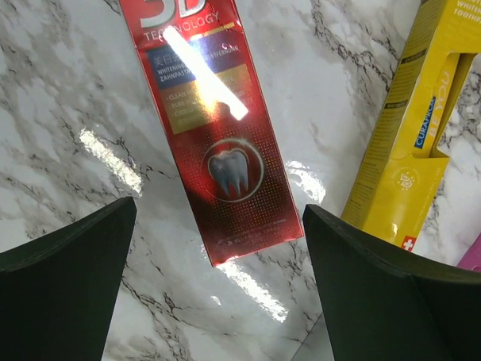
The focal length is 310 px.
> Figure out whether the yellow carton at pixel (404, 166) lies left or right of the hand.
Right
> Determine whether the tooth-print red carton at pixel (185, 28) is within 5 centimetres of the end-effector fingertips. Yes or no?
No
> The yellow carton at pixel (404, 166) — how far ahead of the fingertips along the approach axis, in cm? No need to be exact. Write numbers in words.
Four centimetres
